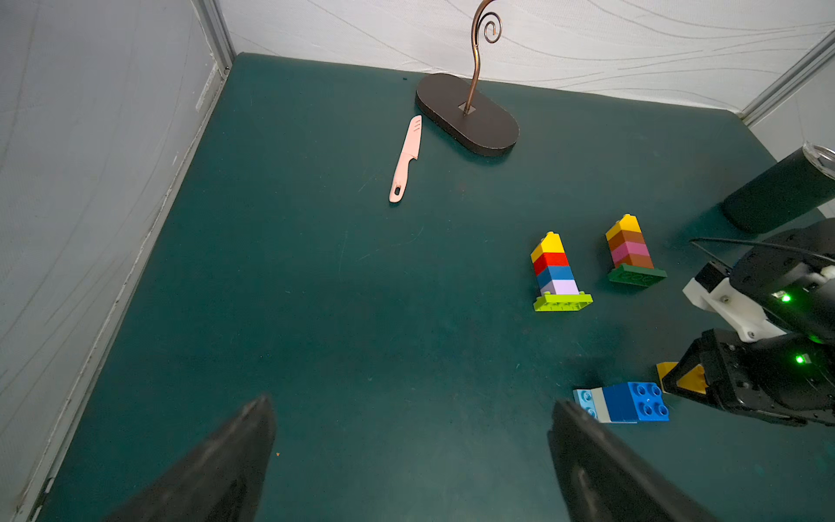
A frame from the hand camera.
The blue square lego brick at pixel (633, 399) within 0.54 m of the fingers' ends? yep
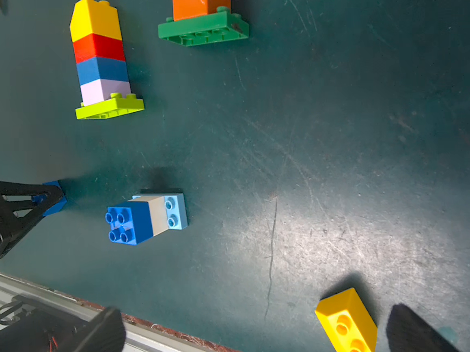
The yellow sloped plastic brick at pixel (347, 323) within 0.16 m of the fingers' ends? yep
